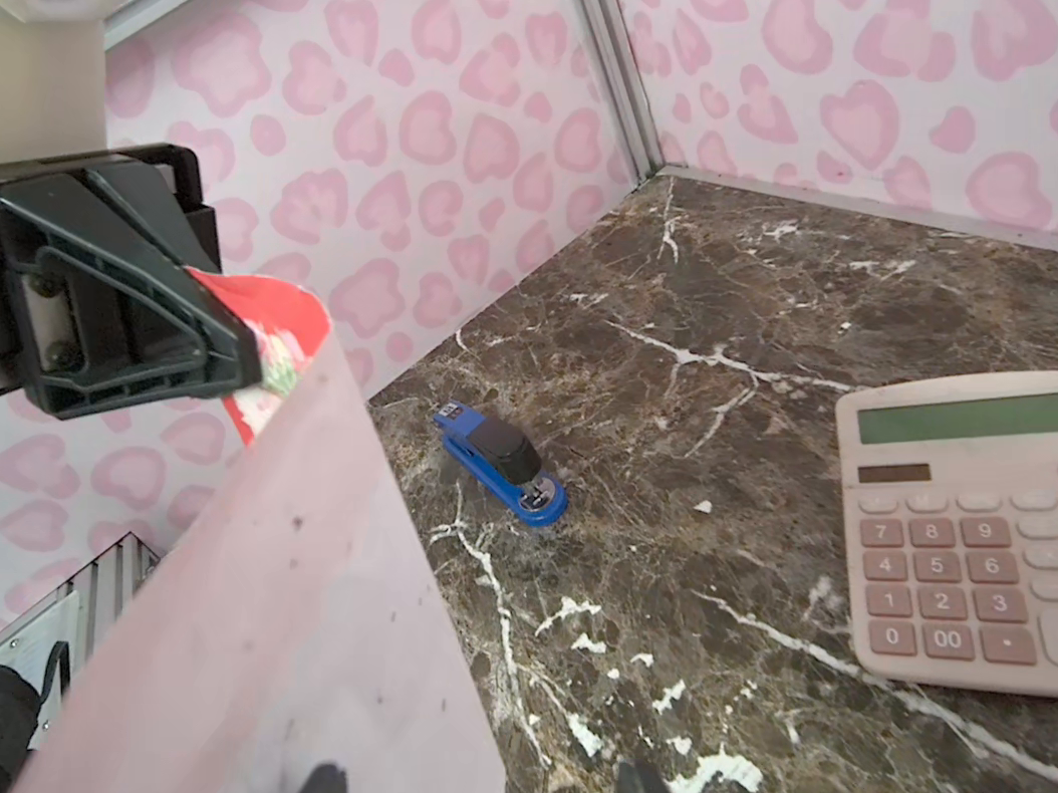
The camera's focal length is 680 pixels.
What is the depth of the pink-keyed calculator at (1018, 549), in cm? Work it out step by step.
True span: about 14.8 cm
Edge pixels: (1006, 373), (1028, 694)
Apparent span = sqrt((1028 - 1006)^2 + (694 - 373)^2) = 322 px
Distance from the camera = focal length * true span / apparent span = 680 * 14.8 / 322 = 31.3 cm
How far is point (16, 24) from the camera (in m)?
0.178
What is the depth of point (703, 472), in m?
0.454
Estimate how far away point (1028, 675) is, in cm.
28.5
